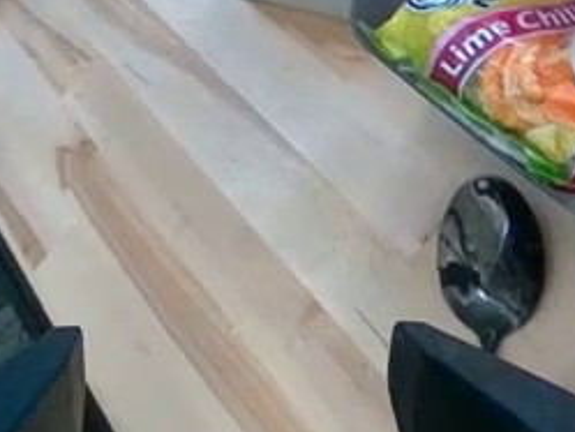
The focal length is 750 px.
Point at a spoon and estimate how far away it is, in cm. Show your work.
Position in the image: (486, 262)
Opposite edges: (437, 263), (543, 263)
Apparent size = 543 - 437 = 106 px
Actual size ~ 4.2 cm
Depth = focal length * actual size / apparent size = 750 * 4.2 / 106 = 29.7 cm
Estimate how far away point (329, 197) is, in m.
0.389
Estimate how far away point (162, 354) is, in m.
0.429
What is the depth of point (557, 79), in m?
0.256
